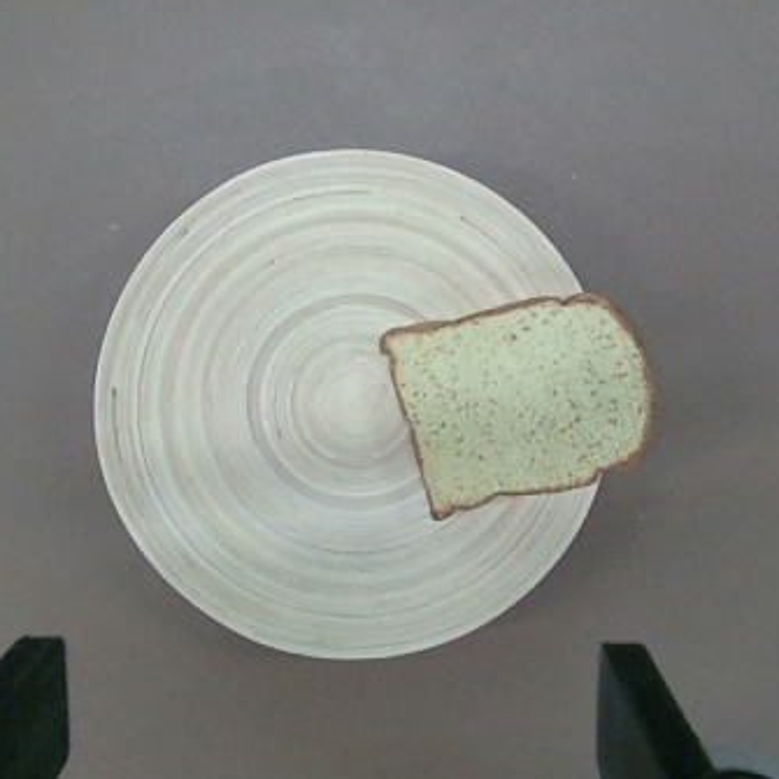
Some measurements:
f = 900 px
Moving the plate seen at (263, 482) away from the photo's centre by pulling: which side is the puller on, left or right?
left
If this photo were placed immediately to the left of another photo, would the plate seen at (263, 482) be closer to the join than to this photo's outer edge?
no
